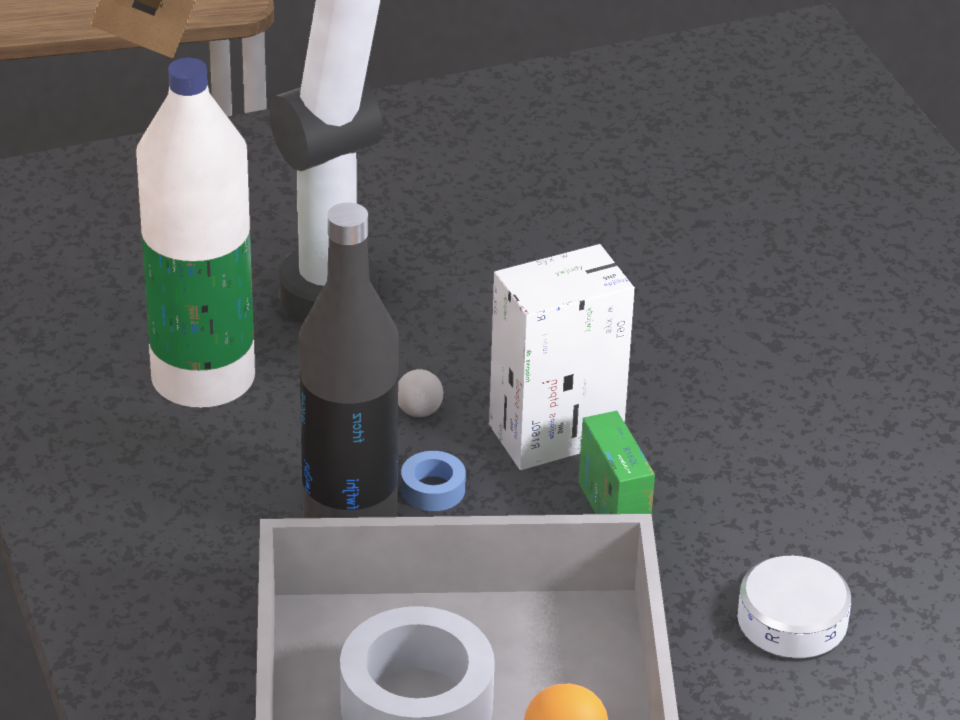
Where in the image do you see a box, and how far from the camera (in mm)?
(558, 351), 2280 mm

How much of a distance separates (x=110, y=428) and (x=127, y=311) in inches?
6.12

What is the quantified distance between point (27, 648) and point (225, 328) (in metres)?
1.103

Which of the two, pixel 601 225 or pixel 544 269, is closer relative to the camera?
pixel 544 269

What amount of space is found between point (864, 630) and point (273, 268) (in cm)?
65.4

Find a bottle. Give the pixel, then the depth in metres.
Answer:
[196, 245], 2.290 metres

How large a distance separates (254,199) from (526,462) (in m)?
0.440

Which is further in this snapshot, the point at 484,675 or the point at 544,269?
the point at 544,269

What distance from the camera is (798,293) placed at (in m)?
2.536

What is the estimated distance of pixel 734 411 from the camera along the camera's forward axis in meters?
2.410

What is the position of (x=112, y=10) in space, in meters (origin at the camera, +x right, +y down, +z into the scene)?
(-0.333, -0.317, 2.593)

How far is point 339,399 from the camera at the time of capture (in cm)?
217.4

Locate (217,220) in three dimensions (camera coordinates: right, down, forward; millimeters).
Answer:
(-209, -111, 2281)

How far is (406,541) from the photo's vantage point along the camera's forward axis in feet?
7.194

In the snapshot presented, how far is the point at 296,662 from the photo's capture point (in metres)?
2.168

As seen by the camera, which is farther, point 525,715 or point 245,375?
point 245,375

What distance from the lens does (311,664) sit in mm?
2167

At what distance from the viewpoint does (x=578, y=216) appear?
2.616 metres

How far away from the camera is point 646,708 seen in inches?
84.22
